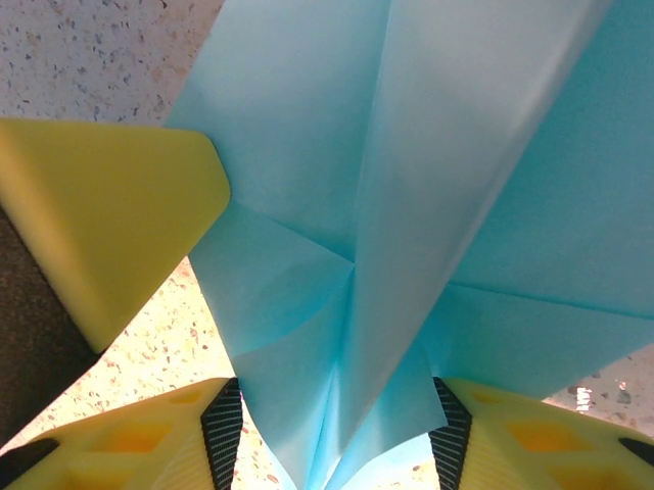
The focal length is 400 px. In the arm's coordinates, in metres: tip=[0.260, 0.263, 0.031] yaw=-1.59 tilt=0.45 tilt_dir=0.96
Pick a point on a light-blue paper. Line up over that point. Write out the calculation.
Light-blue paper: pixel (542, 291)
Spot straight below the gripper: (336, 394)
Error right in the picture ≈ 0.043 m
Error up in the picture ≈ 0.024 m
Picture right, in the arm's axes = (cos(yaw), sin(yaw)) = (cos(-1.59), sin(-1.59)) = (-0.019, -1.000)
Picture up, in the arm's axes = (-sin(yaw), cos(yaw)) = (1.000, -0.019)
Move = error right · picture right + error up · picture up = 0.043 · (-0.019, -1.000) + 0.024 · (1.000, -0.019) = (0.023, -0.043) m
Goal = tip + move = (0.260, 0.263) + (0.023, -0.043) = (0.283, 0.220) m
Length of the move = √(0.023² + (-0.043)²) = 0.049 m
Lined up before moving (within 0.02 m)? 0.049 ≥ 0.02, so no
